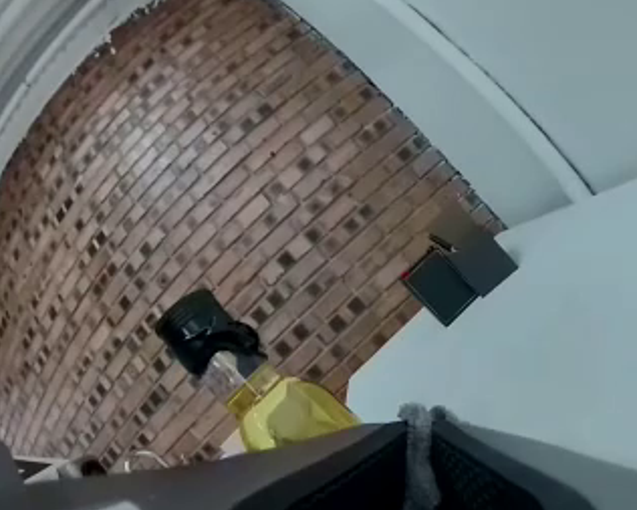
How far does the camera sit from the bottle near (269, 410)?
123 mm
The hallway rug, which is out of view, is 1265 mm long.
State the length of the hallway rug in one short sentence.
The hallway rug is 1265 mm long.
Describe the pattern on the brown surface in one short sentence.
It has rows of small rectangles in mixed light and dark brown shades, like brickwork or mosaic tiles.
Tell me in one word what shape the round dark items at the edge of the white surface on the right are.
Square
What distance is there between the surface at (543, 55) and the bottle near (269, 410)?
513 mm
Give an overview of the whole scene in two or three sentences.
A wide, tilted view shows a brown surface patterned with small rectangles, bordered by pale, smooth surfaces. A container of yellow liquid with a black top is near the bottom, and flat dark square items sit at the edge of a white surface on the right. Dark and grey parts of the gripper show along the bottom edge.
